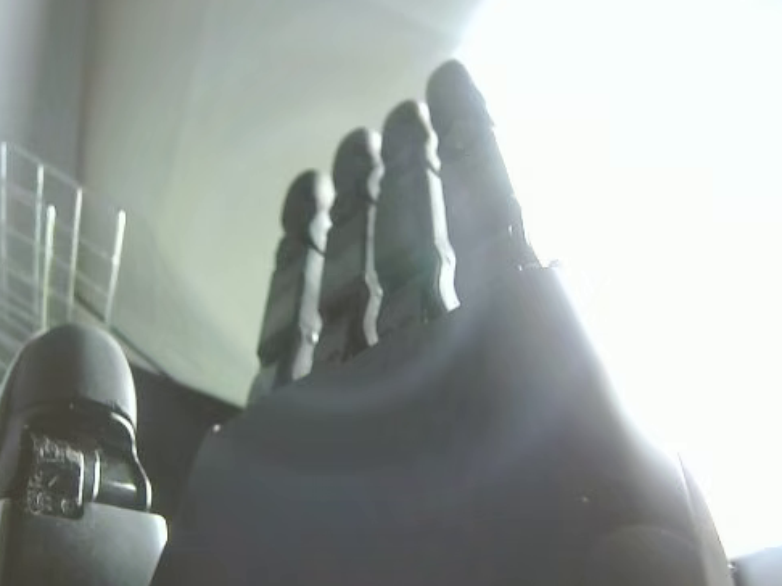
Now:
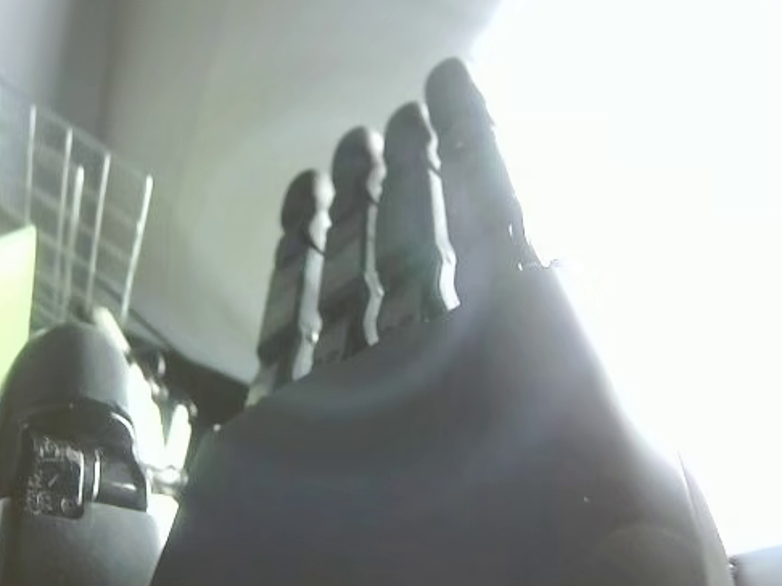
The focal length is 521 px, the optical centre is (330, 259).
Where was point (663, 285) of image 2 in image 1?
[651, 291]
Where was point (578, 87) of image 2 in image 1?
[555, 99]
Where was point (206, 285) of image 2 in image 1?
[193, 309]
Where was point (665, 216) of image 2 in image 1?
[648, 223]
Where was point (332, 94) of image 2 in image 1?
[310, 114]
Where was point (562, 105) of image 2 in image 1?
[540, 117]
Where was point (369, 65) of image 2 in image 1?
[346, 84]
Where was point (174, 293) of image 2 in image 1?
[161, 318]
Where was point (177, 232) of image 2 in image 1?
[162, 257]
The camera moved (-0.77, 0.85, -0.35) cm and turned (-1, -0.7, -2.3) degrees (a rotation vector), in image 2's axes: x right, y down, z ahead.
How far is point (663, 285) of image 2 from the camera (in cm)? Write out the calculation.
Match in image 1: (651, 291)
Lens distortion: small
With the camera's turn undone = (651, 291) rotated by (1, 0.7, 2.3) degrees = (658, 295)
Disparity in y = 295 - 285 = 10 px
Pixels from centre = 295 - 259 = 36 px
Depth = (focal length * move down - pixels from centre * move ahead) / disparity = (521 * 0.85 - 36 * (-0.35)) / 10 = (442.85 - (-12.6)) / 10 = 455.45 / 10 = 45.5 cm
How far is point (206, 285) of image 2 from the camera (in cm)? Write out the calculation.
Match in image 1: (193, 309)
Lens distortion: small
With the camera's turn undone = (193, 309) rotated by (1, 0.7, 2.3) degrees = (198, 294)
Disparity in y = 294 - 285 = 9 px, too small to triangulate
Depth by eye ≈ 54.3 cm
